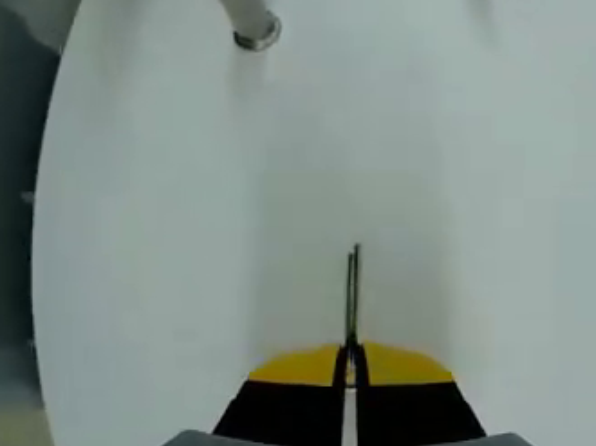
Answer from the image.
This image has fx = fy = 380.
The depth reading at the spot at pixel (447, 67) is 7 inches.
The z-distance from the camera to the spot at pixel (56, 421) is 7 inches.
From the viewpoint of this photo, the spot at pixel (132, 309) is 7 inches away.
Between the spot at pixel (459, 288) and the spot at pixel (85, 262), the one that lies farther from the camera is the spot at pixel (85, 262).
